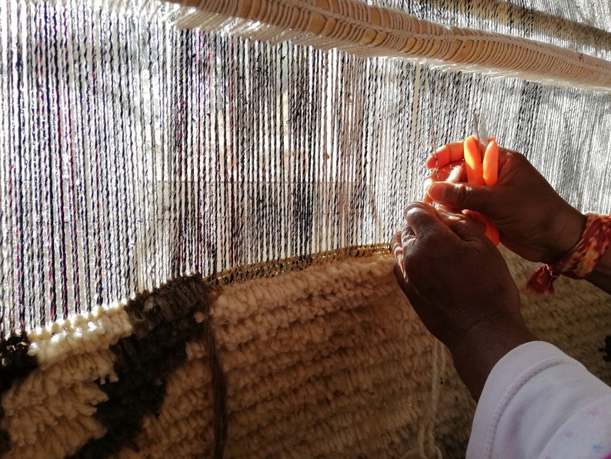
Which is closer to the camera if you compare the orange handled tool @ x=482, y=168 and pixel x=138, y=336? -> That would be pixel x=138, y=336.
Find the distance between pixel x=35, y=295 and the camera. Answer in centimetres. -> 32 centimetres from the camera.
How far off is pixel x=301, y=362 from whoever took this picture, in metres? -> Around 0.42 metres.
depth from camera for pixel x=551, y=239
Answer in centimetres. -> Pixel x=551, y=239 sits about 47 centimetres away.
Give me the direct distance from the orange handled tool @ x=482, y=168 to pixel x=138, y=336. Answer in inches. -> Straight line: 11 inches.
